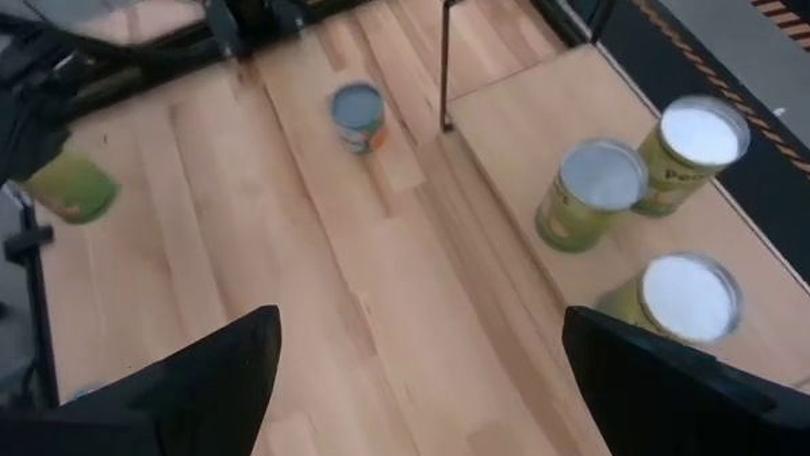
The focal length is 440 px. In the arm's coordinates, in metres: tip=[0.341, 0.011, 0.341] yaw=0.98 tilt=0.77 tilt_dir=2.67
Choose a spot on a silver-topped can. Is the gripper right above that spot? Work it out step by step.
Silver-topped can: pixel (678, 299)
Where the gripper would land: (438, 407)
Error right in the image ≈ 0.173 m
Error up in the image ≈ 0.064 m
Image right, in the arm's axes = (cos(yaw), sin(yaw)) = (cos(0.98), sin(0.98)) = (0.557, 0.830)
Image up, in the arm's axes = (-sin(yaw), cos(yaw)) = (-0.830, 0.557)
Move = error right × image right + error up × image up = 0.173 × (0.557, 0.830) + 0.064 × (-0.830, 0.557) = (0.043, 0.179) m
Goal = tip + move = (0.341, 0.011) + (0.043, 0.179) = (0.384, 0.190) m
Length of the move = √(0.043² + 0.179²) = 0.184 m
Lined up (within 0.02 m)? 0.184 ≥ 0.02, so no
